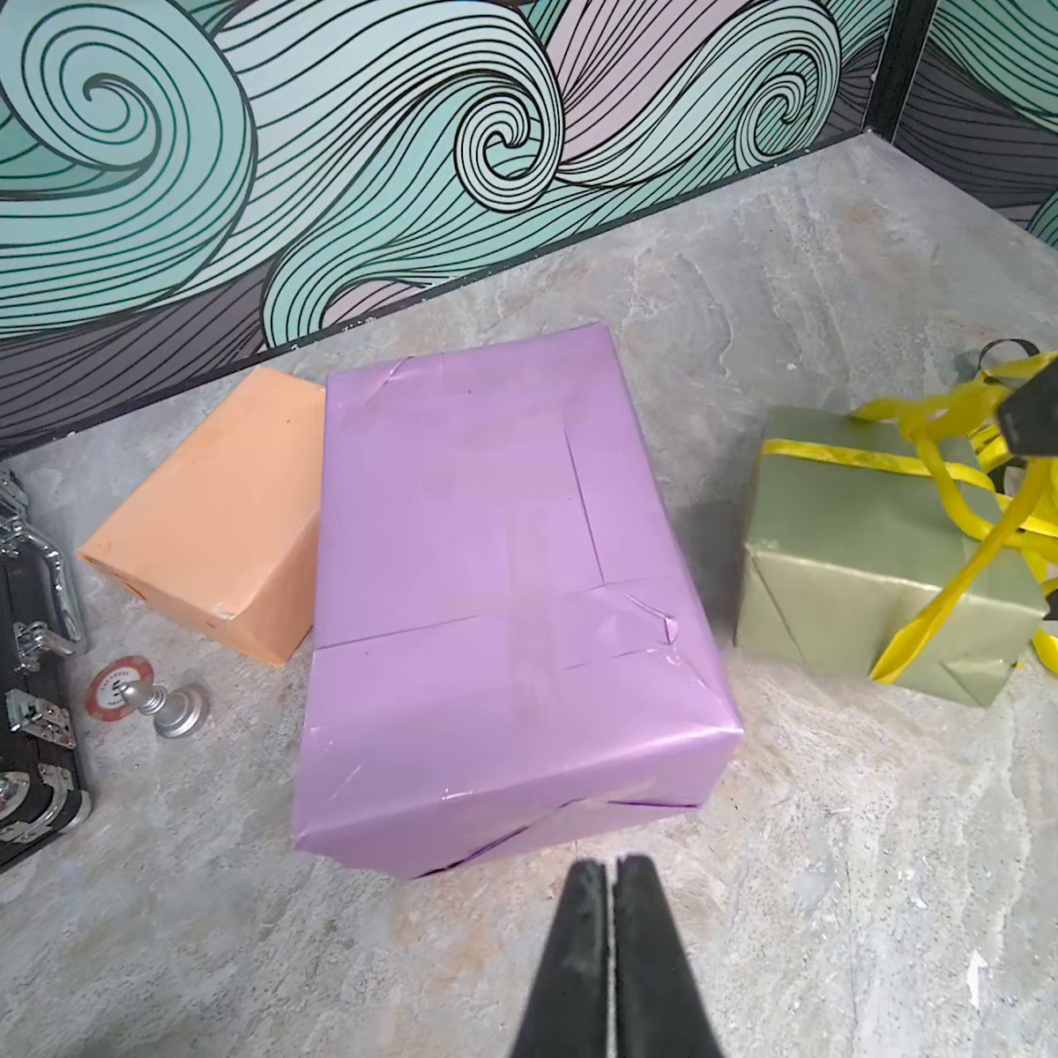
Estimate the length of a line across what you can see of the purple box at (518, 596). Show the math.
Physical span ≈ 16.2 cm
Opposite edges: (314, 636), (685, 565)
Apparent span = √((685 − 314)² + (636 − 565)²) = 378 px
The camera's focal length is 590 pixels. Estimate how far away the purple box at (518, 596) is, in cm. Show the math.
Distance from the camera = focal length × physical span ÷ apparent span = 590 × 16.2 ÷ 378 = 25.3 cm
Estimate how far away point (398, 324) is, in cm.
55.3
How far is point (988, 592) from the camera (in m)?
0.27
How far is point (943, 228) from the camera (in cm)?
61.9
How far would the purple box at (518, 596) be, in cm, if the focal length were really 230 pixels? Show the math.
Distance from the camera = focal length × physical span ÷ apparent span = 230 × 16.2 ÷ 378 = 9.9 cm
